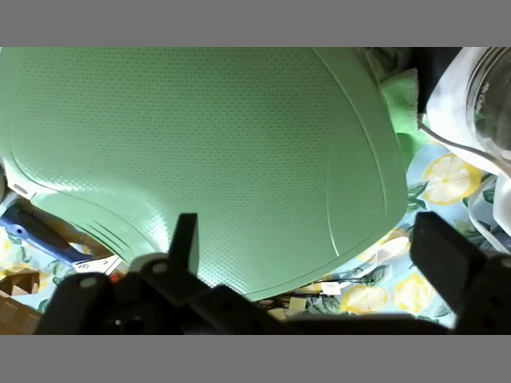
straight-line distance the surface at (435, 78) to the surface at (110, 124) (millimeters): 317
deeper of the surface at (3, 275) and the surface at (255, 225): surface at (3, 275)
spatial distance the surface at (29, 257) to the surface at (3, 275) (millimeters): 65
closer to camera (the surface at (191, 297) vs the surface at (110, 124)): surface at (191, 297)
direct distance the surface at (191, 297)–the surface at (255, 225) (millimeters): 175
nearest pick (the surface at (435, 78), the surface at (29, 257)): surface at (435, 78)
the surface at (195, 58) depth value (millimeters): 218
